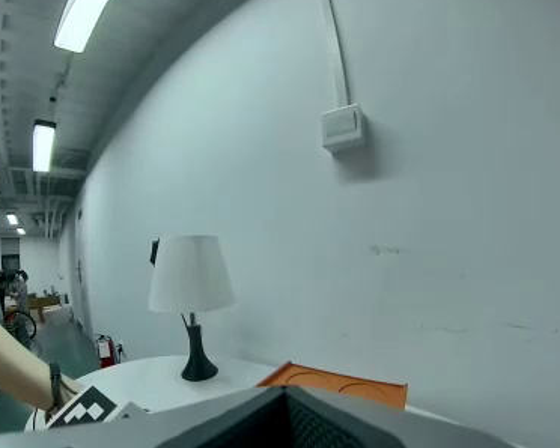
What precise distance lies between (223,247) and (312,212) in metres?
0.32

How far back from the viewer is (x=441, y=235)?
36.9 cm

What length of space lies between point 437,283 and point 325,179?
0.32 m

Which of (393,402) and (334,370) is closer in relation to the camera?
(393,402)

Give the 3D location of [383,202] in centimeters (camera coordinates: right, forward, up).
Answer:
(20.6, 44.1, 4.9)

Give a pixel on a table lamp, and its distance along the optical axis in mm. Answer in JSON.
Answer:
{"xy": [187, 280], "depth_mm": 453}

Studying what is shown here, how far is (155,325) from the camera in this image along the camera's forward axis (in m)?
1.00

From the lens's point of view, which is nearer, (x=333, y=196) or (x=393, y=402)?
(x=393, y=402)

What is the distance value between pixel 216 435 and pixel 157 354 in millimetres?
1284

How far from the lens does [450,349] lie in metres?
0.32

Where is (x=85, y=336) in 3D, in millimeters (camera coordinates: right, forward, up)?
(-3093, 2626, -1602)

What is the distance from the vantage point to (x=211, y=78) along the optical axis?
0.85 meters

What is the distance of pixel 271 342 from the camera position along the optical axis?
560 mm

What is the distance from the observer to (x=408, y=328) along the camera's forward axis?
0.38 m

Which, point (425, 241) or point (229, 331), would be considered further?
point (229, 331)

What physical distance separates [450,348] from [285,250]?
1.387ft

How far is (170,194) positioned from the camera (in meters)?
0.94

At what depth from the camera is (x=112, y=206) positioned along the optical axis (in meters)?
1.56
